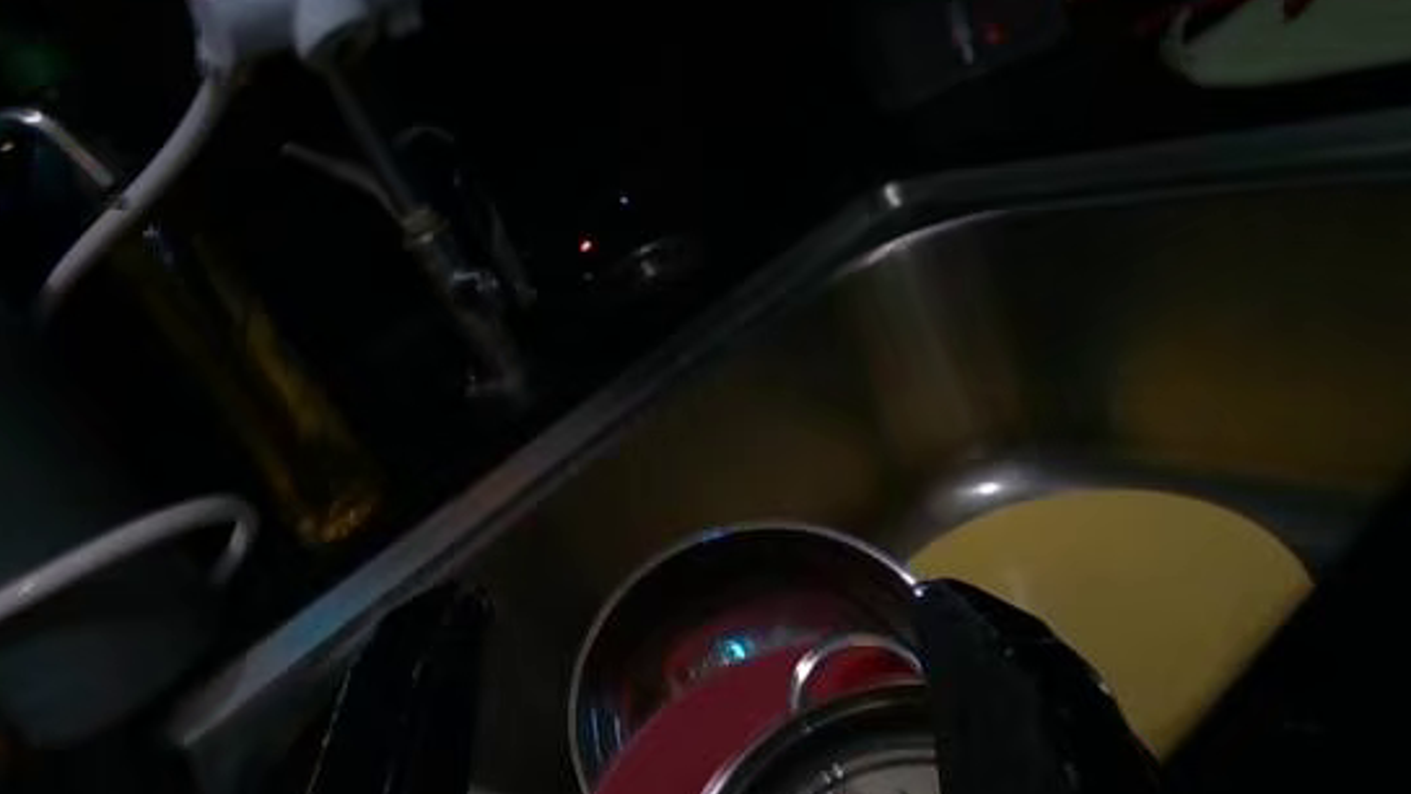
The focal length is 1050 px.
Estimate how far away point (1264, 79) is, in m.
0.44
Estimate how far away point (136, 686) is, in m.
0.46
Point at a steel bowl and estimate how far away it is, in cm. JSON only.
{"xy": [737, 592], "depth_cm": 47.0}
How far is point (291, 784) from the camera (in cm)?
7.8
